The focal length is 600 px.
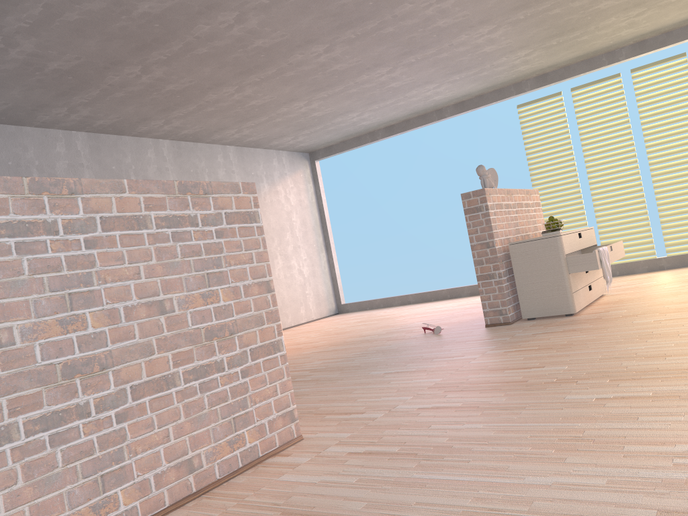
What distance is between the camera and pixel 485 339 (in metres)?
4.04

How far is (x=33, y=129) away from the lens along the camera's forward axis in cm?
553

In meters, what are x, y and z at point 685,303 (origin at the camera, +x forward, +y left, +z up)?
(4.00, -2.29, -0.30)

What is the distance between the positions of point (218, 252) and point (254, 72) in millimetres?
3409

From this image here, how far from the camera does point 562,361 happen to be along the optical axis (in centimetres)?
293

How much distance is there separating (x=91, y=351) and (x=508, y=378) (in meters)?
1.86

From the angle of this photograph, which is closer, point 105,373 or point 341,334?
point 105,373

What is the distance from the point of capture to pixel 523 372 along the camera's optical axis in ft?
9.36

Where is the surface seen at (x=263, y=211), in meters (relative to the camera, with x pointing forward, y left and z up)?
(7.95, 1.08, 0.61)

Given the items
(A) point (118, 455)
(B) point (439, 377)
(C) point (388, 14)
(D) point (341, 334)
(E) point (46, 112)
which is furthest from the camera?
(D) point (341, 334)

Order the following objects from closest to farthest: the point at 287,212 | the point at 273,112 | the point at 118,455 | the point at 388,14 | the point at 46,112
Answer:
the point at 118,455 → the point at 388,14 → the point at 46,112 → the point at 273,112 → the point at 287,212

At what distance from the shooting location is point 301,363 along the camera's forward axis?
455 cm

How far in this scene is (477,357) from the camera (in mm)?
3444

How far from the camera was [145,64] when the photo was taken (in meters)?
4.57

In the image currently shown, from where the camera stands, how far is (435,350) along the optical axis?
13.1 feet

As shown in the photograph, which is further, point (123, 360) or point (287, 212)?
point (287, 212)

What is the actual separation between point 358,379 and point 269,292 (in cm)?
126

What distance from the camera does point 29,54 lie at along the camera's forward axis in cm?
405

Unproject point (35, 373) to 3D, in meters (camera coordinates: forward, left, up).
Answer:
(1.59, 0.82, -0.31)

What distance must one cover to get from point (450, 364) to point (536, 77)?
4.86 meters

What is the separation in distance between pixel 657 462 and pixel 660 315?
2.46 meters

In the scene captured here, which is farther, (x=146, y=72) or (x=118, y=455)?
(x=146, y=72)

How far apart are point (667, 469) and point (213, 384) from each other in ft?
4.57
